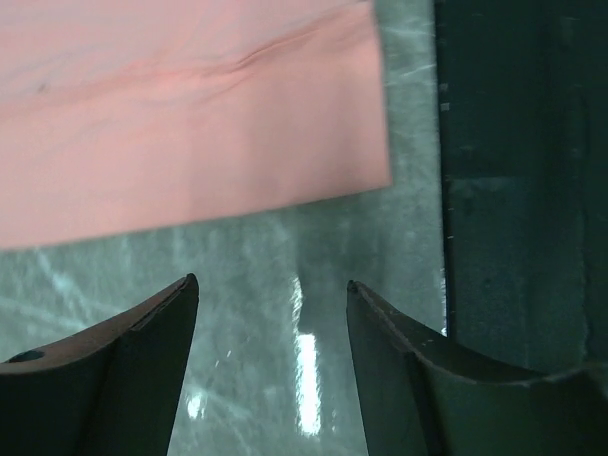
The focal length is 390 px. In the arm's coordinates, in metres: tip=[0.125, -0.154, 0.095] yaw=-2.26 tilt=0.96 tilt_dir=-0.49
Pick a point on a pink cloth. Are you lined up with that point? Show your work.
Pink cloth: at (126, 115)
Where the gripper would land if lowered vertically: (317, 279)
Error right in the picture ~ -0.136 m
Error up in the picture ~ 0.112 m
Picture right, in the arm's axes = (cos(yaw), sin(yaw)) = (cos(-2.26), sin(-2.26)) = (-0.636, -0.772)
Picture up, in the arm's axes = (-sin(yaw), cos(yaw)) = (0.772, -0.636)
Move = error right * picture right + error up * picture up = -0.136 * (-0.636, -0.772) + 0.112 * (0.772, -0.636) = (0.173, 0.034) m
New position = tip + move = (0.125, -0.154) + (0.173, 0.034) = (0.298, -0.120) m
Distance to move = sqrt(0.173**2 + 0.034**2) = 0.176 m
Lined up (within 0.02 m)? 0.176 >= 0.02, so no
